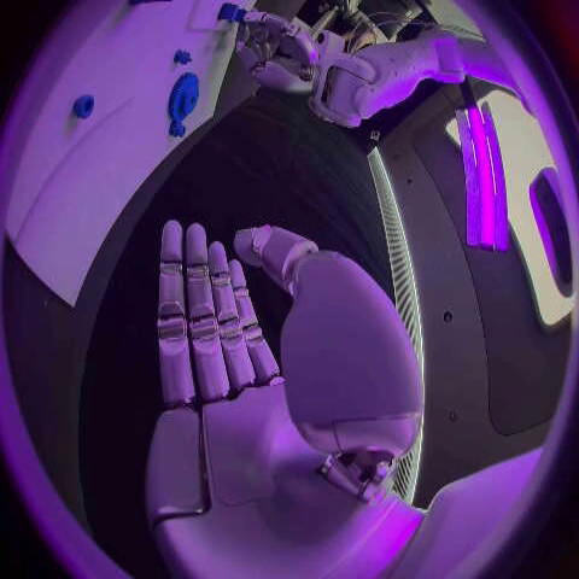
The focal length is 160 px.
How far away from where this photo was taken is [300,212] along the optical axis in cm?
102.3

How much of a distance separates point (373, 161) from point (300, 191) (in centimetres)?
223.3

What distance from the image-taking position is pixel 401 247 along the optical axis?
1.65m

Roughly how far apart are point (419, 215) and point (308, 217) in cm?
147.7

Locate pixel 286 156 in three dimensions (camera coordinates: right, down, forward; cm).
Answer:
(0.5, -80.9, 109.3)

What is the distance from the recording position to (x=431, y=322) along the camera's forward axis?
3.800ft

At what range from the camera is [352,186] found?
162.4 centimetres

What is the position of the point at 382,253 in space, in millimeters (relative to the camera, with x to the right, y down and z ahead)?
(1114, -316, 1661)

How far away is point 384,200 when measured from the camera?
2.00m

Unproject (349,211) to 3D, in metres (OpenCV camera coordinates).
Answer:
(0.599, -0.580, 1.410)

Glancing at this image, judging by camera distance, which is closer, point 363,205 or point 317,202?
point 317,202

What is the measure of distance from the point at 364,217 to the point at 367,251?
1.264 feet

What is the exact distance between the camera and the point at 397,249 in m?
1.69

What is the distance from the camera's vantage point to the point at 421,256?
1.37m

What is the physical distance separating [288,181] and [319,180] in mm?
366

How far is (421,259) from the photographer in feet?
4.49

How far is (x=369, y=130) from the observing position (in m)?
2.06

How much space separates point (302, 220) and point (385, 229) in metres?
1.55

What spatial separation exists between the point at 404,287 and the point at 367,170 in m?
1.63

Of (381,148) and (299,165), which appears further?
(381,148)
